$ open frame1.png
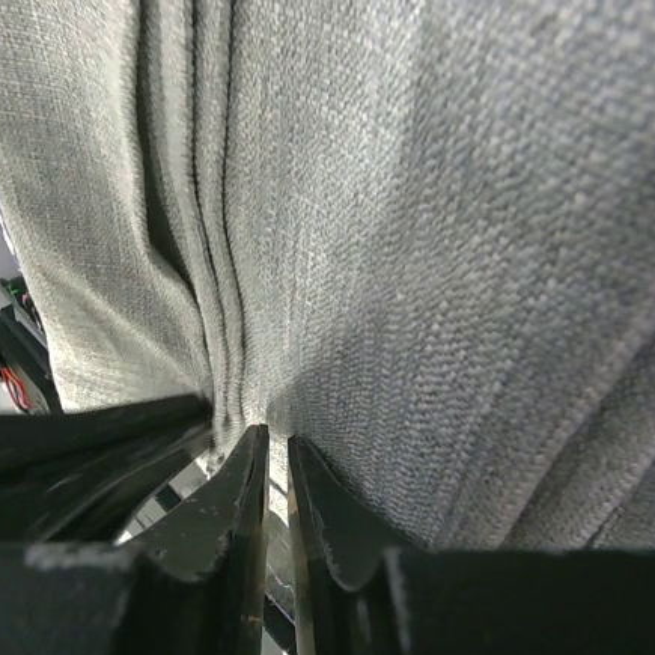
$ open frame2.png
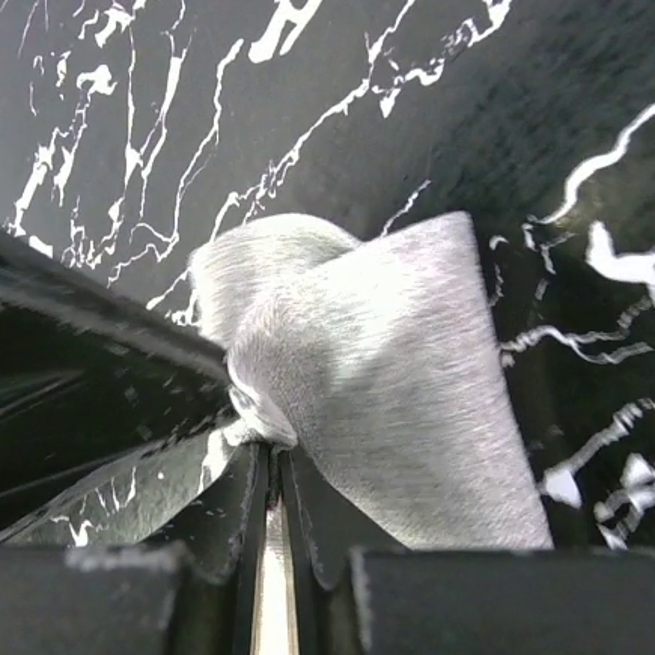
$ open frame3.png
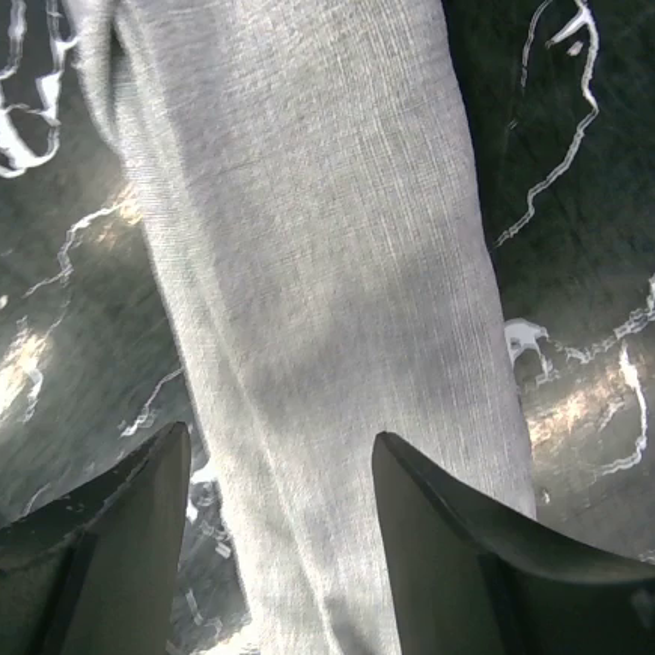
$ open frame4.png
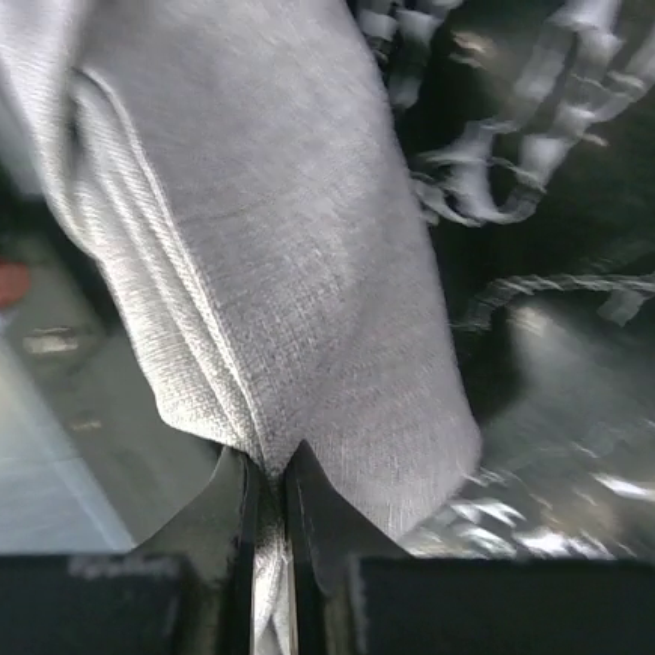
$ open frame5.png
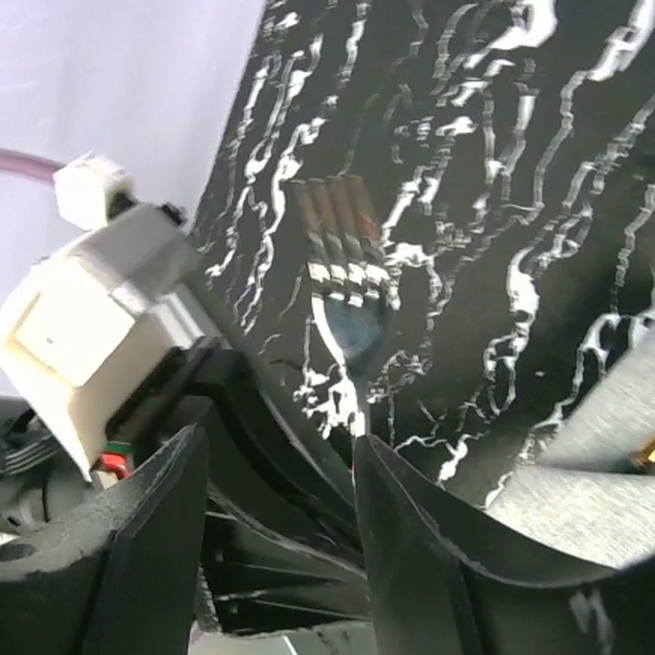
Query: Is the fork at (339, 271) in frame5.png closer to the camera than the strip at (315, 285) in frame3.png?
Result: no
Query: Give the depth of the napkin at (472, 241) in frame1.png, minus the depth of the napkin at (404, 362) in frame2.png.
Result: -5.2 cm
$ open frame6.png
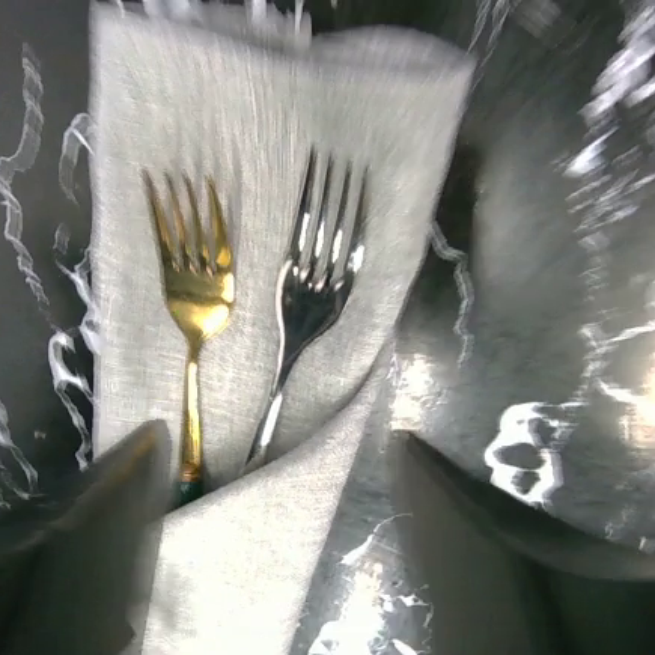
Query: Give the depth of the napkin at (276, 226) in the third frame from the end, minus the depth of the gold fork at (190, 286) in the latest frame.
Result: -5.6 cm
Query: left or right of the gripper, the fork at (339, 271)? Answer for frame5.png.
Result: right
